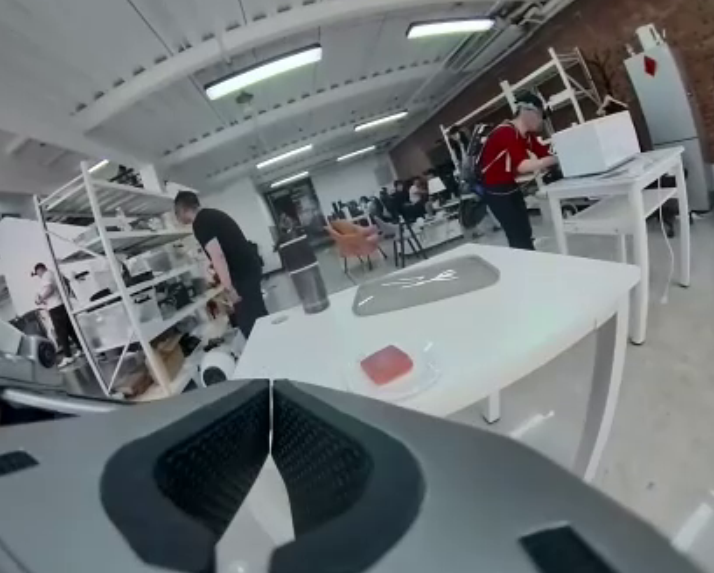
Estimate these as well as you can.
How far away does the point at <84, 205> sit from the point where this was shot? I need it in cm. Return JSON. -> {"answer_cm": 135.8}
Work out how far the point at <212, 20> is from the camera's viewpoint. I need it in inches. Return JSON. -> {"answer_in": 50.4}
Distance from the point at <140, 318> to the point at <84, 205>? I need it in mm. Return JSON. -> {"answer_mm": 1136}
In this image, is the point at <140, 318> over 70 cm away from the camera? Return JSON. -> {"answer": true}
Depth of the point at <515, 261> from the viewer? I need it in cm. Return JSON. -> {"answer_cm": 67.3}
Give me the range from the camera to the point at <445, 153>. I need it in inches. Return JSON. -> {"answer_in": 205.4}
